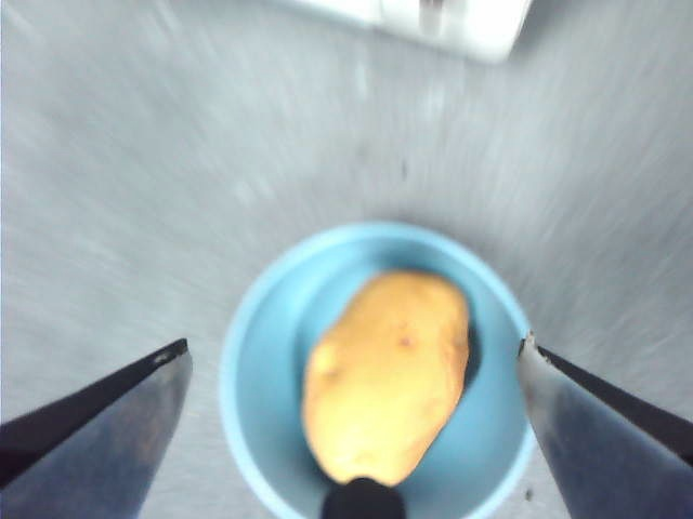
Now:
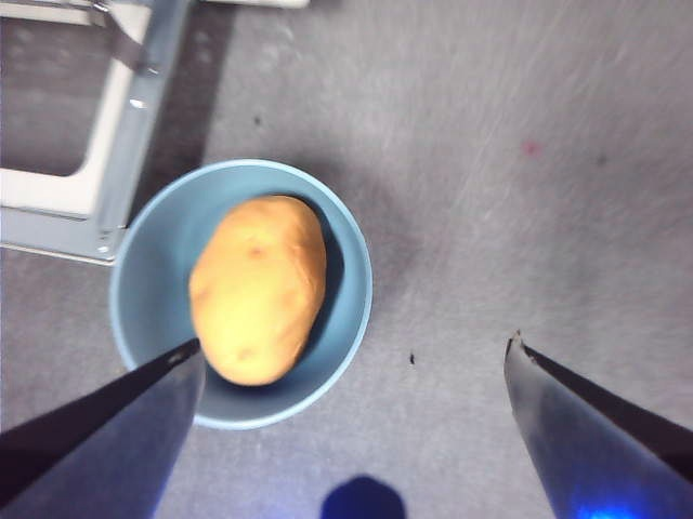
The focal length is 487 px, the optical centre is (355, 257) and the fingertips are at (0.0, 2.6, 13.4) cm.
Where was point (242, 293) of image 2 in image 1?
[380, 388]
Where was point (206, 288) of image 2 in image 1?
[338, 369]
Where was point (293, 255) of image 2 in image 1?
[446, 358]
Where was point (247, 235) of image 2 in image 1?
[398, 320]
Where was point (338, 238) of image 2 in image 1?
[485, 337]
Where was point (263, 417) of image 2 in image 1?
out of view
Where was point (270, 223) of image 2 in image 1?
[426, 312]
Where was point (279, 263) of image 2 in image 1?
[431, 364]
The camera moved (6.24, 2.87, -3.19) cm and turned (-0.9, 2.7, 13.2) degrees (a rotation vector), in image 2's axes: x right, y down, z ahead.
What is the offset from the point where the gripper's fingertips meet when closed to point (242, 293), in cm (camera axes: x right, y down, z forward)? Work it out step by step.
Match in image 1: (380, 388)
Lens distortion: small
Corrected for the turn = (380, 388) rotated by (0.9, -2.7, -13.2) degrees = (385, 373)
Shift in x = 385 - 242 = 143 px
Pixels from centre = 385 - 355 = 30 px
Depth = (focal length · move right - pixels from centre · move ahead) / shift = (487 · 6.24 - 30 · (-3.19)) / 143 = (3038.88 - (-95.7)) / 143 = 3134.58 / 143 = 21.9 cm
Right of the camera = (x - centre x) · depth / focal length = (242 - 355) · 21.9 / 487 = -5.1 cm
Down from the camera = (y - centre y) · depth / focal length = (293 - 257) · 21.9 / 487 = 1.6 cm
Offset = (right, down, depth) - fingertips = (-5.1, 1.6, 21.9) - (0.0, 2.6, 13.4) = (-5.1, -1.0, 8.5) cm
Would the fingertips close on that exact spot? no
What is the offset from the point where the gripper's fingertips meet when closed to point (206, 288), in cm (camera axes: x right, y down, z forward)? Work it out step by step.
Match in image 1: (338, 369)
Lens distortion: small
Corrected for the turn = (338, 369) rotated by (0.9, -2.7, -13.2) degrees = (340, 365)
Shift in x = 340 - 206 = 134 px
Pixels from centre = 340 - 355 = -15 px
Depth = (focal length · move right - pixels from centre · move ahead) / shift = (487 · 6.24 - (-15) · (-3.19)) / 134 = (3038.88 - 47.85) / 134 = 2991.03 / 134 = 22.3 cm
Right of the camera = (x - centre x) · depth / focal length = (206 - 355) · 22.3 / 487 = -6.8 cm
Down from the camera = (y - centre y) · depth / focal length = (288 - 257) · 22.3 / 487 = 1.4 cm
Offset = (right, down, depth) - fingertips = (-6.8, 1.4, 22.3) - (0.0, 2.6, 13.4) = (-6.8, -1.2, 8.9) cm
Would the fingertips close on that exact spot? no
